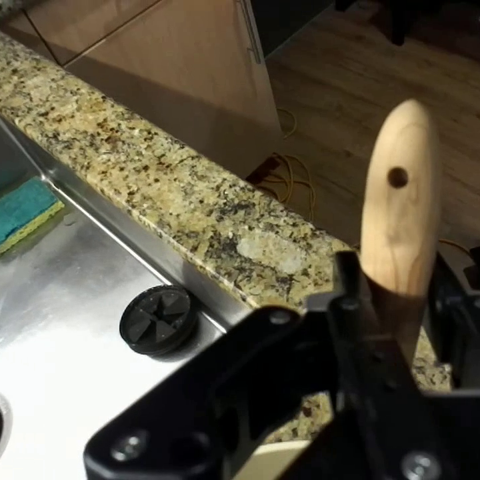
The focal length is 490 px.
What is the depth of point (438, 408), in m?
0.094
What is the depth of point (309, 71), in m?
1.846
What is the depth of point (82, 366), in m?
0.555
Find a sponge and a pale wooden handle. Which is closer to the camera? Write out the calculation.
Sponge: at (29, 205), depth ≈ 67.1 cm
Pale wooden handle: at (399, 229), depth ≈ 13.9 cm
Depths: 13.9 < 67.1
Closer: pale wooden handle
